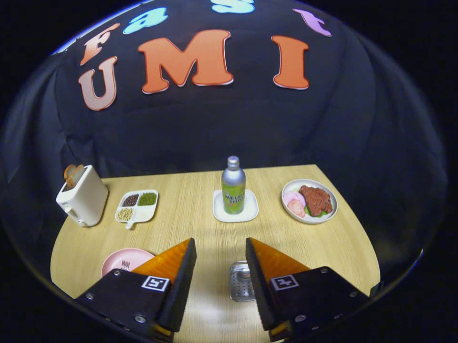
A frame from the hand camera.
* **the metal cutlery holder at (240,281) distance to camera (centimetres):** 26.0
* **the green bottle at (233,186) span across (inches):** 2.4
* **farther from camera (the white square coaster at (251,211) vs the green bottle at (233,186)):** white square coaster
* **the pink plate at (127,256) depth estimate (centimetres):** 31.9
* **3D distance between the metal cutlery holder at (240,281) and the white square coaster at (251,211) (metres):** 0.249
